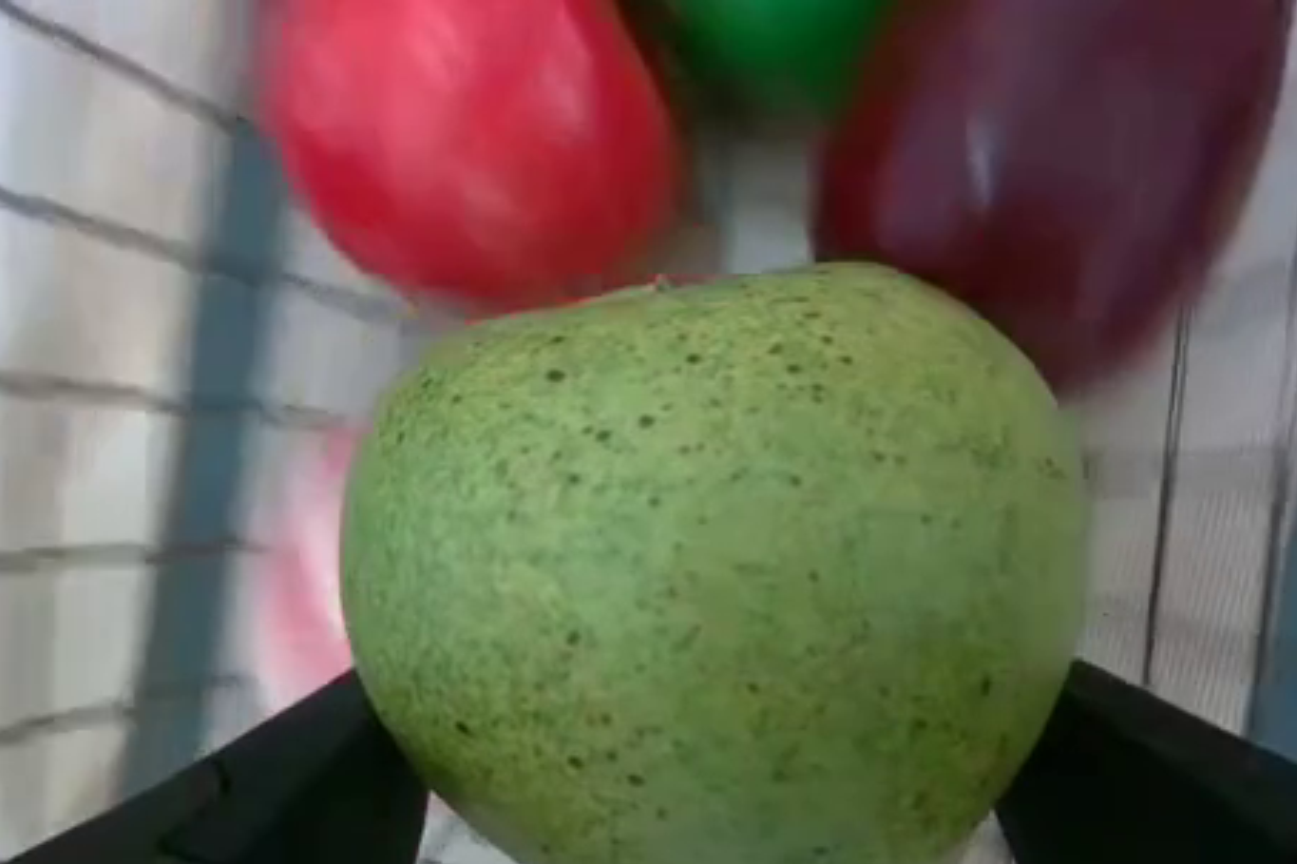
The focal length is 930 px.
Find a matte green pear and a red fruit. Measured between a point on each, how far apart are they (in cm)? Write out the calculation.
Matte green pear: at (711, 528), depth ≈ 6.2 cm
Red fruit: at (471, 118), depth ≈ 15.8 cm
Gap in the image plane ≈ 7.6 cm
Depth gap = 15.8 - 6.2 = 9.6 cm
Straight-line distance = sqrt(gap in the image plane^2 + depth gap^2) = sqrt(7.6^2 + 9.6^2) = 12.2 cm
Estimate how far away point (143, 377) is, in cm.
25.2
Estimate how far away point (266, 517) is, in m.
0.24
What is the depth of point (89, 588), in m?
0.26
